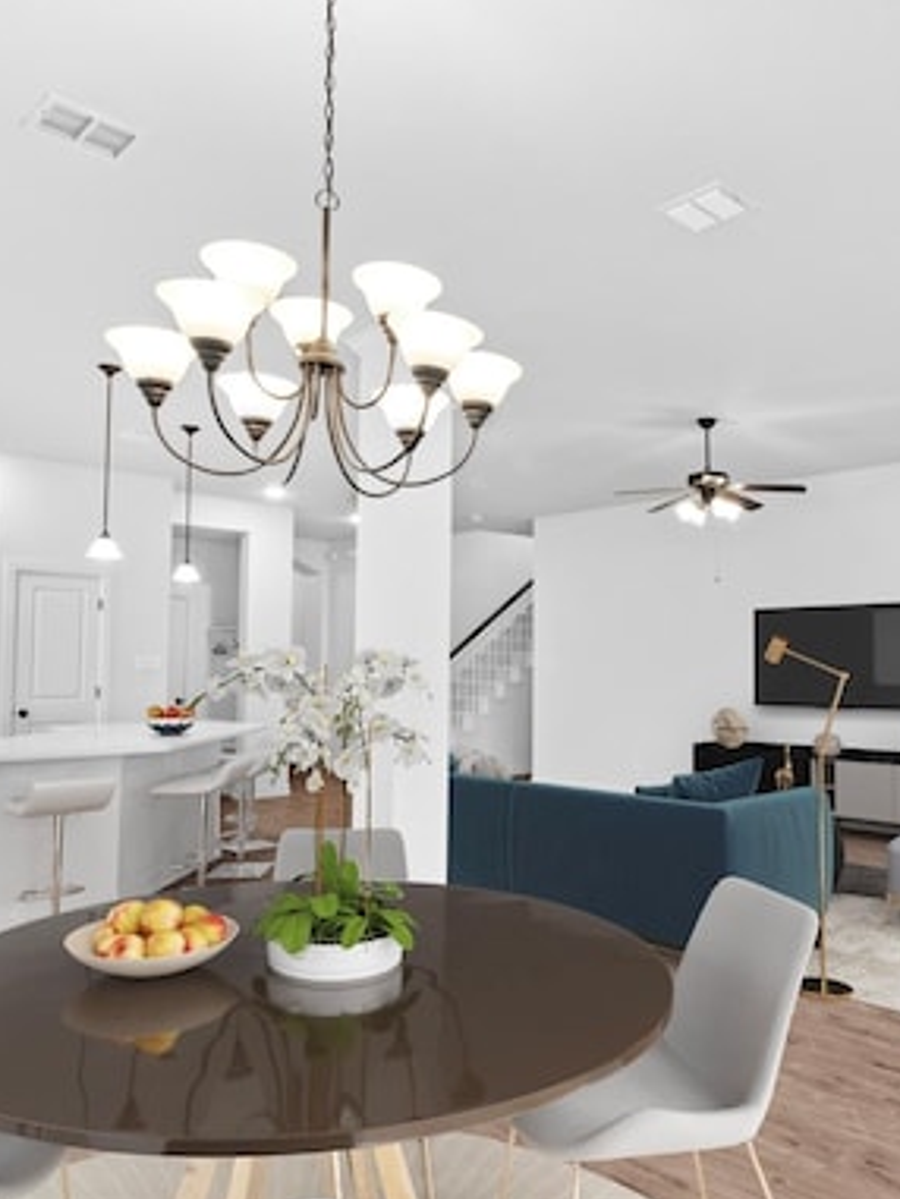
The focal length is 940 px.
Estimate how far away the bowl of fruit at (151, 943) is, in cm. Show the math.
Opposite edges: (63, 942), (238, 932)
True size ≈ 32.7 cm
Size in the image = √((238 - 63)² + (942 - 932)²) = 175 px
Depth = focal length · true size / size in the image = 940 · 32.7 / 175 = 175.6 cm
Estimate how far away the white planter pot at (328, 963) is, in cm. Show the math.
Opposite edges: (267, 964), (404, 959)
True size ≈ 24.8 cm
Size in the image = √((404 - 267)² + (964 - 959)²) = 137 px
Depth = focal length · true size / size in the image = 940 · 24.8 / 137 = 170.2 cm
